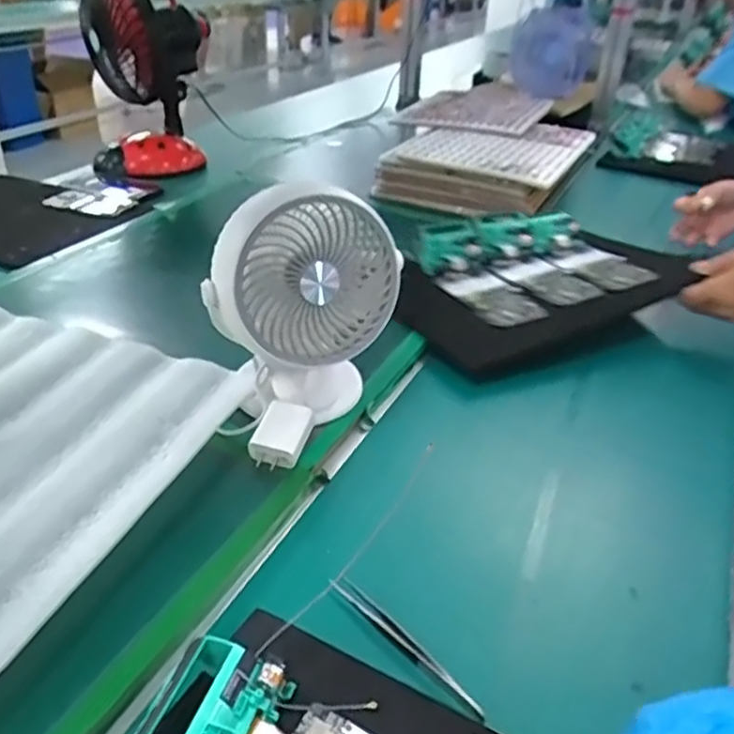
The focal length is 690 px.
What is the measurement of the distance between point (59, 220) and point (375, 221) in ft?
2.155

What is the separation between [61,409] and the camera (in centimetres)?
57.7

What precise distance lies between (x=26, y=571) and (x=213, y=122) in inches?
42.37

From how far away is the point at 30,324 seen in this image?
707 millimetres

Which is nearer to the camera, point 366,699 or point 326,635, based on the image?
point 366,699

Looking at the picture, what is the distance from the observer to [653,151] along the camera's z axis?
165.7 centimetres

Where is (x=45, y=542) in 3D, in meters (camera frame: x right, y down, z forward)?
(-0.216, 0.117, 0.464)

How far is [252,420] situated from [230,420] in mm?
22

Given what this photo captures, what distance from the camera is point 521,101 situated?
157.7cm

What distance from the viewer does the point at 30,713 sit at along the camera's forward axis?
36.9cm

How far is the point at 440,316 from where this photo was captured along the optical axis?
0.756 meters

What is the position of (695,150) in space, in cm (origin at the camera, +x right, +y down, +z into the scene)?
(78.6, -51.9, 166.6)

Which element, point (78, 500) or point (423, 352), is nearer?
point (78, 500)

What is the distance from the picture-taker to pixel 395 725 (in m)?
0.380

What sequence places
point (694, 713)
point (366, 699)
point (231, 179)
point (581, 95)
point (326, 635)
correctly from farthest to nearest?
point (581, 95)
point (231, 179)
point (326, 635)
point (366, 699)
point (694, 713)

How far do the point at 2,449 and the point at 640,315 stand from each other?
665 mm

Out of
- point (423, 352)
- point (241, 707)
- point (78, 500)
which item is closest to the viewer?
point (241, 707)

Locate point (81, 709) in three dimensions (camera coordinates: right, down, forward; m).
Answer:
(-0.156, 0.187, 0.380)

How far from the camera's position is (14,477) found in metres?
0.509

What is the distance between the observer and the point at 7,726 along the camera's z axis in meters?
0.361

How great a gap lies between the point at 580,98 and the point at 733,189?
68.5 cm

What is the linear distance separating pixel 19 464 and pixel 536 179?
814 millimetres

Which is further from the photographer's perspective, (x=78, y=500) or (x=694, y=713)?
(x=78, y=500)
